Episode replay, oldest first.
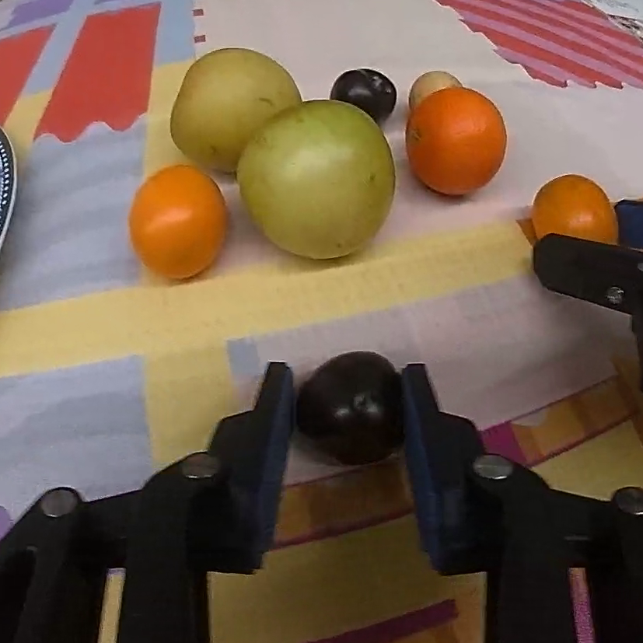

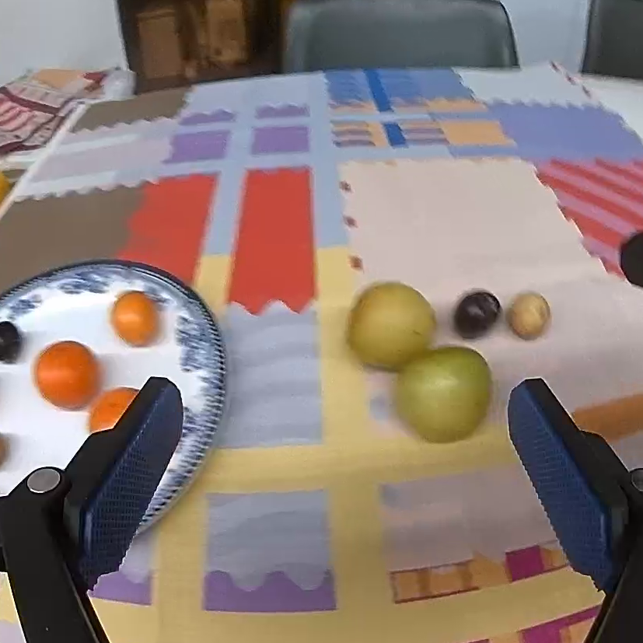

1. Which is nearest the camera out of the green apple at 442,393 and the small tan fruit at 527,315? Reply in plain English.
Out of the green apple at 442,393 and the small tan fruit at 527,315, closest to the camera is the green apple.
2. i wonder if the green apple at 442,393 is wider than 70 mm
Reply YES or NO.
NO.
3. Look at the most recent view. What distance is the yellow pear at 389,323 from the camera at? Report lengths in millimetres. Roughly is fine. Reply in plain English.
The yellow pear at 389,323 is at a depth of 244 mm.
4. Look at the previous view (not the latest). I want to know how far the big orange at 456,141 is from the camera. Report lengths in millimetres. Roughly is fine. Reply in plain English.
In camera coordinates, the big orange at 456,141 has a depth of 157 mm.
